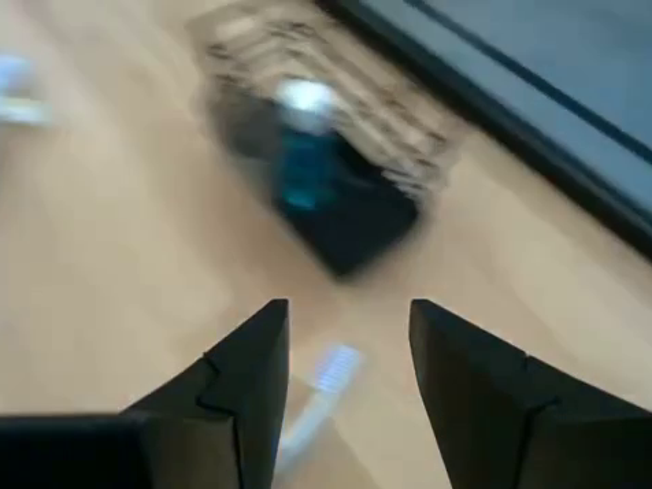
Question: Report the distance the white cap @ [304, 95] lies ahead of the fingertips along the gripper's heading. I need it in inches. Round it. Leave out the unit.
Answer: 6

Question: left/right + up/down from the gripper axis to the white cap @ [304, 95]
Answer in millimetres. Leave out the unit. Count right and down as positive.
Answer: (-15, -46)

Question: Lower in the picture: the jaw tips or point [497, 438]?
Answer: point [497, 438]

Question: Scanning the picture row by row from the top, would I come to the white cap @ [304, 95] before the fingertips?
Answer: yes

